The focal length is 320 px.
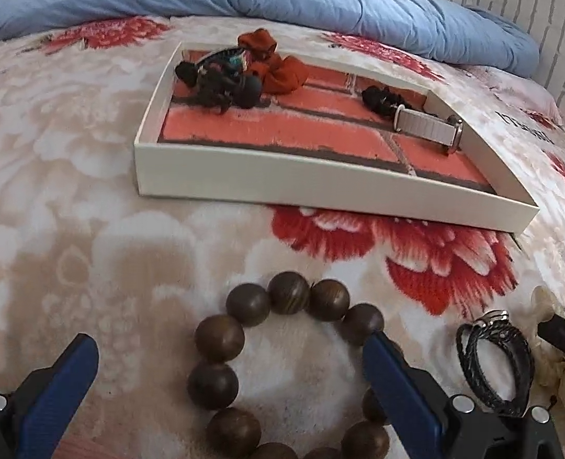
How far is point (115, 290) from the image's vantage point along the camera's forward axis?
0.428 feet

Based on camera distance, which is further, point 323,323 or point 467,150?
point 467,150

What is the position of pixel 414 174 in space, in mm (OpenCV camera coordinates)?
(114, -47, 259)

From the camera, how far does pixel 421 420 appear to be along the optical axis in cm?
6.9

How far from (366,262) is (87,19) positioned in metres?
0.756

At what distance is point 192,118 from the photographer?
24.3 centimetres

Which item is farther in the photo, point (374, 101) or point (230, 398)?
point (374, 101)

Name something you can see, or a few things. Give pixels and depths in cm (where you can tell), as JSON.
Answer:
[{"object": "tray", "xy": [328, 190], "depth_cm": 18.6}, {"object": "wooden bead bracelet", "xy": [289, 387]}, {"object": "bed", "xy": [20, 206], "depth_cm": 14.5}]

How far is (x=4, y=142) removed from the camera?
0.186 m

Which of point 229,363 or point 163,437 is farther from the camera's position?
point 229,363

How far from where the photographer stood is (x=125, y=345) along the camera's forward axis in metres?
0.115

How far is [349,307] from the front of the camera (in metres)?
0.156

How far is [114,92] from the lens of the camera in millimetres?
265

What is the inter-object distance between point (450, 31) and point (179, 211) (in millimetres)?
968

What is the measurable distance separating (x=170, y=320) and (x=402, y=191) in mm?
151

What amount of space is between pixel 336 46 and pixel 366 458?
0.654 metres

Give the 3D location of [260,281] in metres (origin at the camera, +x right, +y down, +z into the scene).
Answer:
(-0.010, 0.025, 0.155)

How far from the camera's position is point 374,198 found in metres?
0.194
